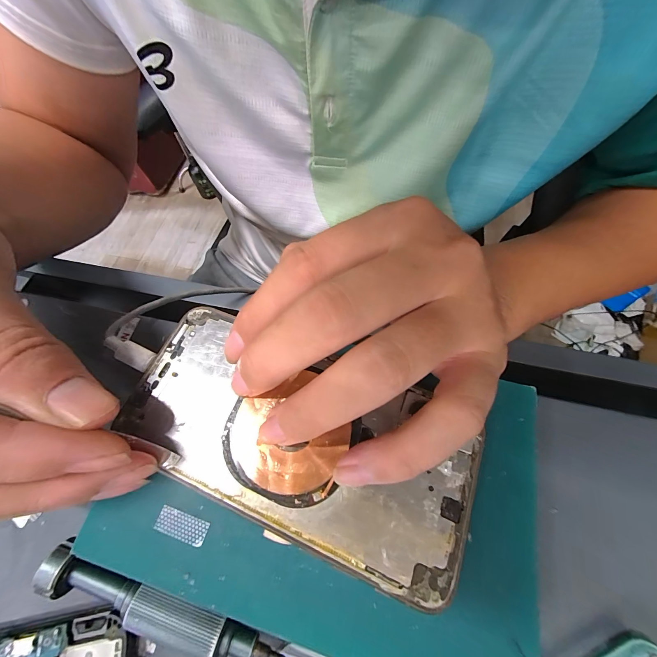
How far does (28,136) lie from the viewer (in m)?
0.216

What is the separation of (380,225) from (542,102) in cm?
15.7

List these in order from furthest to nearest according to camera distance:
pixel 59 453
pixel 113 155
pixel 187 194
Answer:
pixel 187 194 → pixel 113 155 → pixel 59 453

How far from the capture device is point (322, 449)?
111 mm

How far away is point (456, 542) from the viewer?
0.315 ft

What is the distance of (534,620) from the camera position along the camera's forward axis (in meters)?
0.093

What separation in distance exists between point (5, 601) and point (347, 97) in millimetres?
299

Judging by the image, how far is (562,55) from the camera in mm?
151

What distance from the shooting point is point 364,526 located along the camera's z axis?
0.100 meters

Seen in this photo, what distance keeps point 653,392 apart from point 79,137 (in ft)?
1.659

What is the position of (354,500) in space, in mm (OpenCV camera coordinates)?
(9, 62, 104)

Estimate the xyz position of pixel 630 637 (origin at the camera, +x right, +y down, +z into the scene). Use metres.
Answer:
(0.103, 0.105, 0.098)

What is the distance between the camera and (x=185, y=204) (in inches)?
46.25

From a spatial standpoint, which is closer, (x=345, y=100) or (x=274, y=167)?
(x=345, y=100)

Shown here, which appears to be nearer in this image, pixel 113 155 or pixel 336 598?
pixel 336 598

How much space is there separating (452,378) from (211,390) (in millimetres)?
96

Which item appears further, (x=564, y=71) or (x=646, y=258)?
(x=646, y=258)

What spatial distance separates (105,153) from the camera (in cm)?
26.9

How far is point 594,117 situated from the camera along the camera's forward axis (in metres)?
0.170

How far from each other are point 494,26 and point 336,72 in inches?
3.22

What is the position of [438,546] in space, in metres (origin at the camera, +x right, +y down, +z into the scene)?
(0.037, 0.073, 0.096)

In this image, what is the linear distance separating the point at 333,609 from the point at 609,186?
1.080 ft

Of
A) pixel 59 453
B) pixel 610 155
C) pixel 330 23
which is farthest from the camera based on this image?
pixel 610 155
